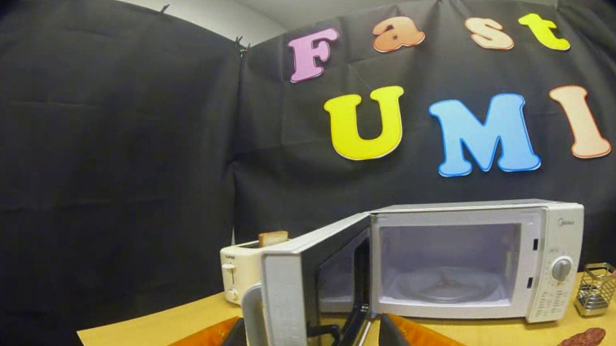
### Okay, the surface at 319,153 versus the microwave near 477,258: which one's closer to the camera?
The microwave near 477,258

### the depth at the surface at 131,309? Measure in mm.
Roughly 679 millimetres

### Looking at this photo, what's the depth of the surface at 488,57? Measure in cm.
Roughly 74.6 centimetres

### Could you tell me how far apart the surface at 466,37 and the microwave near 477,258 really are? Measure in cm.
Roughly 93.9 centimetres

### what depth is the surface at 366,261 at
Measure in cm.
Roughly 43.1 centimetres

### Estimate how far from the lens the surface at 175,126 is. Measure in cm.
Roughly 100.4 centimetres

